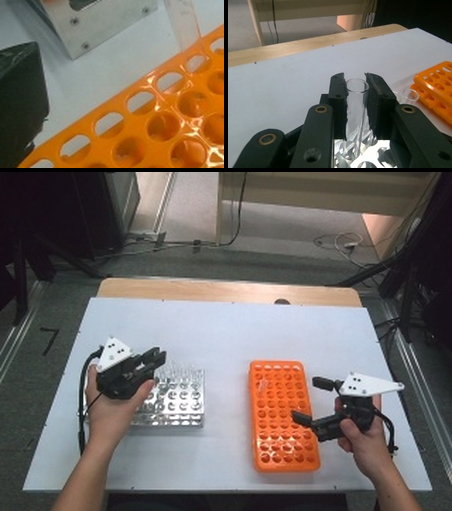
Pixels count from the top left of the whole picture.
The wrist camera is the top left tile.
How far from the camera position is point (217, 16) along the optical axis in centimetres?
28.7

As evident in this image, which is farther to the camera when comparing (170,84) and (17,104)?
(170,84)

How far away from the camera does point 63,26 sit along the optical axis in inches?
10.94

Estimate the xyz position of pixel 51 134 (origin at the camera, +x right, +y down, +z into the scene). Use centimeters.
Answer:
(-4.4, 3.8, 25.7)

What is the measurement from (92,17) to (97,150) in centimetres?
14.3

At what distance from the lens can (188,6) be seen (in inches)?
6.23

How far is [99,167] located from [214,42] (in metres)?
0.110

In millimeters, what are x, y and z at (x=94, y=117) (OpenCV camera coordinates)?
(-9, 19, 194)

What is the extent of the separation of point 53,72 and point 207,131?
0.173 m

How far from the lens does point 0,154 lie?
0.077 meters

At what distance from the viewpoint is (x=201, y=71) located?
192 mm

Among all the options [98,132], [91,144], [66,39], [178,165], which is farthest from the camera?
[66,39]

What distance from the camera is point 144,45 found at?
291 millimetres

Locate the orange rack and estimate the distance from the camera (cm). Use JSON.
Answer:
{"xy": [218, 127], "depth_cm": 16.7}

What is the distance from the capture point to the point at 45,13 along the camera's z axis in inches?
10.87

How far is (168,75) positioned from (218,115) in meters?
0.060

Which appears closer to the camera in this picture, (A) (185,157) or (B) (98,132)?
(A) (185,157)

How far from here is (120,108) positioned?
7.56 inches
